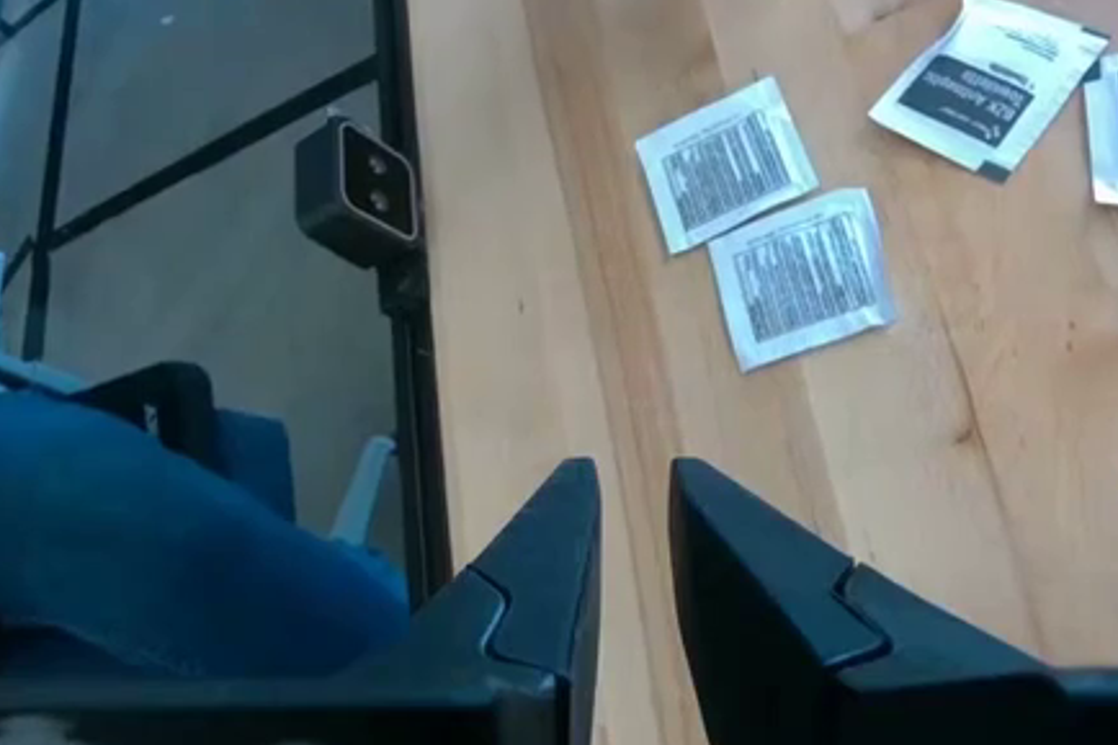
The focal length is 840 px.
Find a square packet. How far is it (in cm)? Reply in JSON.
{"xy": [977, 99], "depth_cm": 26.9}
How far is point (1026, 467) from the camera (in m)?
0.234
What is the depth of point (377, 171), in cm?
34.5
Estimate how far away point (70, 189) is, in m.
2.100
